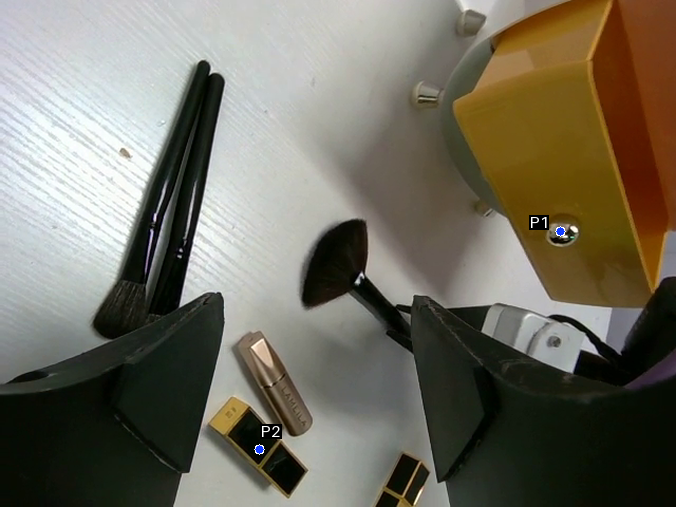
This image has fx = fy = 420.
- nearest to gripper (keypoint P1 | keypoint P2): keypoint P2
